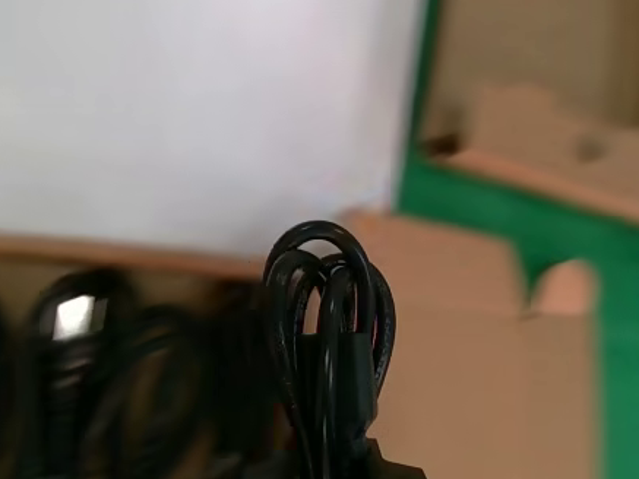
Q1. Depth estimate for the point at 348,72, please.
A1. Approximately 35.8 centimetres.

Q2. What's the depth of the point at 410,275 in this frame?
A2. Approximately 33.4 centimetres.

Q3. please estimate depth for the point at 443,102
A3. Approximately 35.5 centimetres.

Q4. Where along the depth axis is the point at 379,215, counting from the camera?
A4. Approximately 33.0 centimetres.

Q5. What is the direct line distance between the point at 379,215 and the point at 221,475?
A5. Approximately 16.2 centimetres.

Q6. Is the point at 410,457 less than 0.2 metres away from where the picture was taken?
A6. No.

